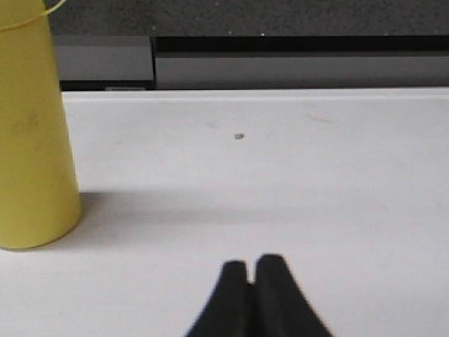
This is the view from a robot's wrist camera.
Looking at the image, how far left or right of the fingertips is the bottle near (1, 109)?
Options: 14.1 cm to the left | 14.1 cm to the right
Answer: 14.1 cm to the left
I'd like the distance from the camera to the bottle near (1, 109).
Options: 58.0 cm | 33.2 cm
Answer: 33.2 cm
